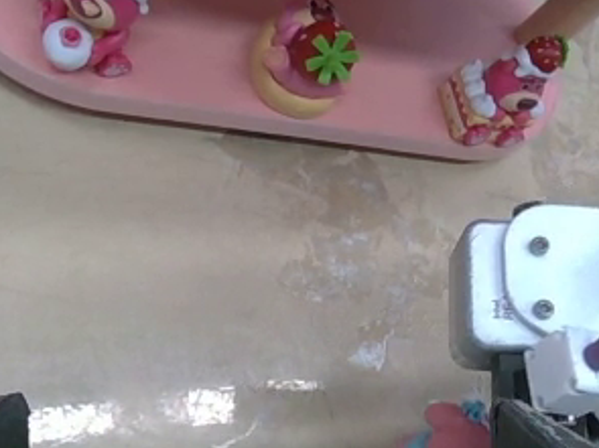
Looking at this photo, what's the depth of the surface at (191, 76)? [cm] A rough figure will do. Reply in plain English. About 41 cm from the camera.
From where this photo was taken, how far away is the surface at (474, 80)? [cm] A rough figure will do. Reply in plain English. Its depth is about 46 cm.
Which object, the surface at (5, 264) or the surface at (423, 211), has more distance to the camera? Reply in plain English. The surface at (423, 211), by depth.
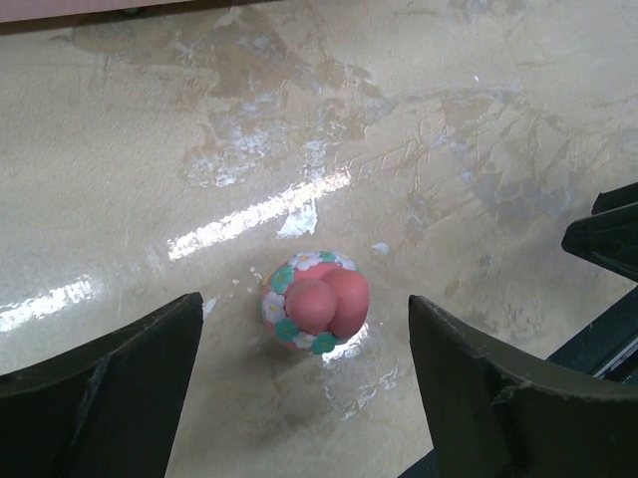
Looking at this photo, what's the depth of the surface at (117, 117)? [cm] A rough figure will do. Reply in plain English. About 19 cm from the camera.
From where this photo was taken, how far away is the surface at (90, 55)? [cm] A rough figure will do. Reply in plain English. Its depth is about 19 cm.
Which object, the surface at (46, 83) or the surface at (446, 208), has more distance to the camera? Reply in plain English. The surface at (446, 208), by depth.
